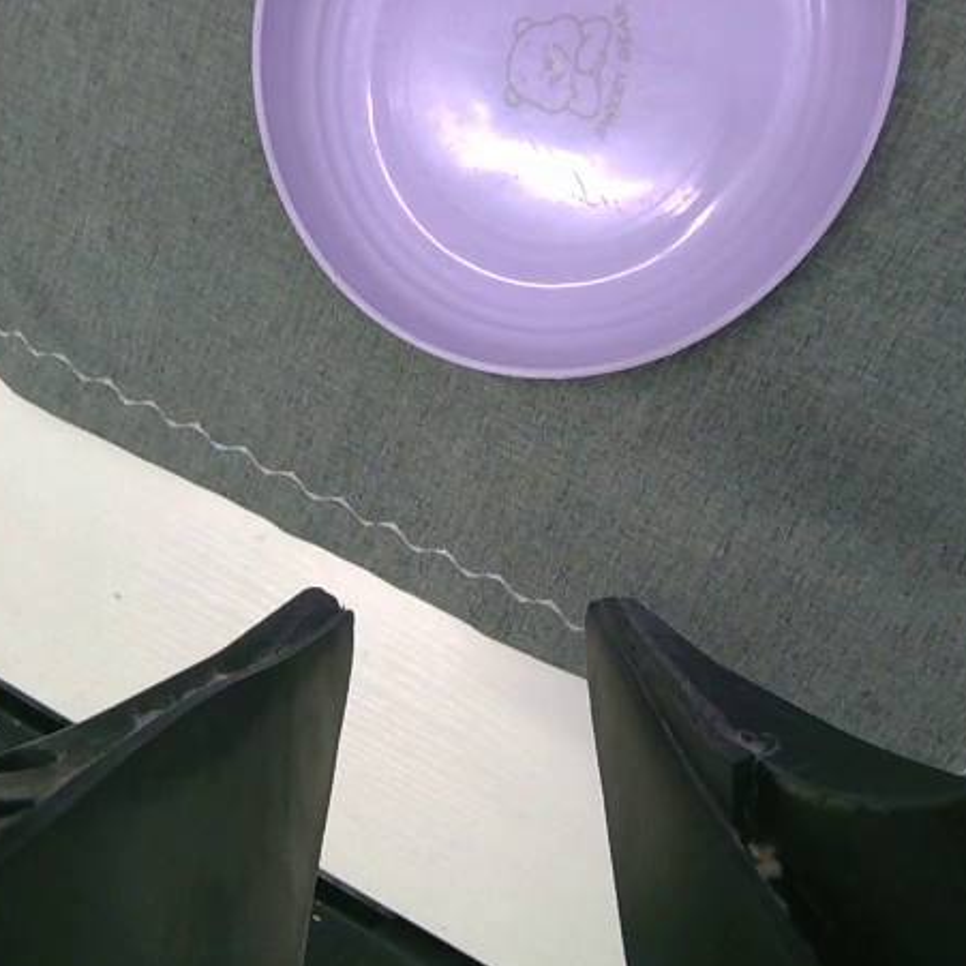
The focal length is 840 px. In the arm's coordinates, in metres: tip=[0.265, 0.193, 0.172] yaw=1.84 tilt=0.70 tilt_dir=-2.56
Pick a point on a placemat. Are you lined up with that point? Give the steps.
Placemat: at (885, 493)
Going straight down, the gripper lands at: (585, 467)
Offset right in the image ≈ 0.100 m
Offset up in the image ≈ -0.004 m
Image right, in the arm's axes = (cos(yaw), sin(yaw)) = (cos(1.84), sin(1.84)) = (-0.266, 0.964)
Image up, in the arm's axes = (-sin(yaw), cos(yaw)) = (-0.964, -0.266)
Move = offset right * image right + offset up * image up = 0.100 * (-0.266, 0.964) + (-0.004) * (-0.964, -0.266) = (-0.023, 0.097) m
Goal = tip + move = (0.265, 0.193) + (-0.023, 0.097) = (0.242, 0.290) m
Distance to move = sqrt((-0.023)^2 + 0.097^2) = 0.100 m
Lined up (within 0.02 m)? 0.100 >= 0.02, so no
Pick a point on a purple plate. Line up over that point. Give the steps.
Purple plate: at (553, 187)
Going straight down, the gripper lands at: (585, 467)
Offset right in the image ≈ -0.014 m
Offset up in the image ≈ 0.095 m
Image right, in the arm's axes = (cos(yaw), sin(yaw)) = (cos(1.84), sin(1.84)) = (-0.266, 0.964)
Image up, in the arm's axes = (-sin(yaw), cos(yaw)) = (-0.964, -0.266)
Move = offset right * image right + offset up * image up = -0.014 * (-0.266, 0.964) + 0.095 * (-0.964, -0.266) = (-0.088, -0.039) m
Goal = tip + move = (0.265, 0.193) + (-0.088, -0.039) = (0.177, 0.154) m
Distance to move = sqrt((-0.088)^2 + (-0.039)^2) = 0.096 m
Lined up before the move (within 0.02 m)? 0.096 >= 0.02, so no
